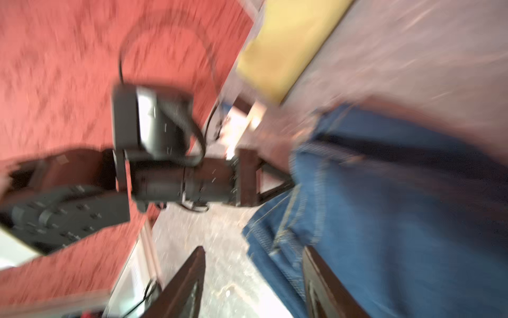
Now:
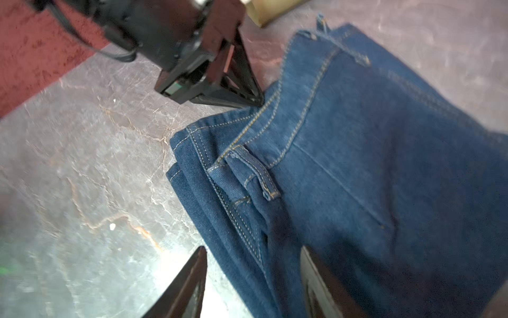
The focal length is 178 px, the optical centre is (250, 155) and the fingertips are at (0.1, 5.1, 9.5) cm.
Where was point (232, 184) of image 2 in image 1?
[287, 266]
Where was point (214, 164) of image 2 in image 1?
[273, 247]
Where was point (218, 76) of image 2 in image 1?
[255, 198]
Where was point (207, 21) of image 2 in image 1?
[237, 174]
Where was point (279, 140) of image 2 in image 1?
[310, 223]
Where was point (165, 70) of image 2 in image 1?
[226, 203]
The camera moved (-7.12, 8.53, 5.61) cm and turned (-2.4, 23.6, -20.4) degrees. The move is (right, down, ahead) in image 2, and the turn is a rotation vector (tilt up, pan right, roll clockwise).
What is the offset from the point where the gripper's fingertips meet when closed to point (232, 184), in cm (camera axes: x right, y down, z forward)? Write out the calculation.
Same point in image 1: (287, 266)
Lens distortion: small, but non-square pixels can throw off triangulation
Depth: about 15.8 cm
Right of the camera: about -1.6 cm
Down from the camera: about 2.3 cm
Offset = (right, down, depth) - fingertips = (-1.6, 2.3, 15.8) - (0.1, 5.1, 9.5) = (-1.7, -2.8, 6.3) cm
Between the fingers? no
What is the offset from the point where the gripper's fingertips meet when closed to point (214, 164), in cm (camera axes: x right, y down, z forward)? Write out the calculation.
Same point in image 1: (273, 247)
Lens distortion: small, but non-square pixels can throw off triangulation
Depth: about 16.8 cm
Right of the camera: about -3.5 cm
Down from the camera: about 0.7 cm
Offset = (right, down, depth) - fingertips = (-3.5, 0.7, 16.8) - (0.1, 5.1, 9.5) = (-3.6, -4.4, 7.3) cm
Between the fingers? no
